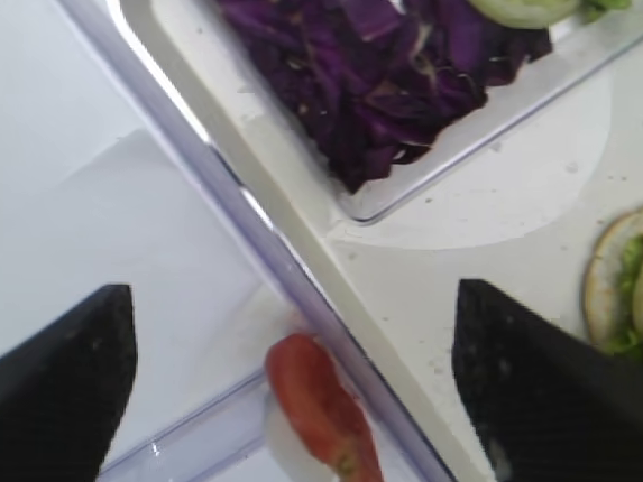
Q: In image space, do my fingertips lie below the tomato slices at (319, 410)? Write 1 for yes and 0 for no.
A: 0.
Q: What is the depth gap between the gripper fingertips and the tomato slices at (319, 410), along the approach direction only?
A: The tomato slices at (319, 410) is 67 millimeters ahead.
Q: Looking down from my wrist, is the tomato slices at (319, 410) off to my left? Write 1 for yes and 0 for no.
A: 0
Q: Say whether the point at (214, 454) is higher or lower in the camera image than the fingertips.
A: The point at (214, 454) is lower in the camera image.
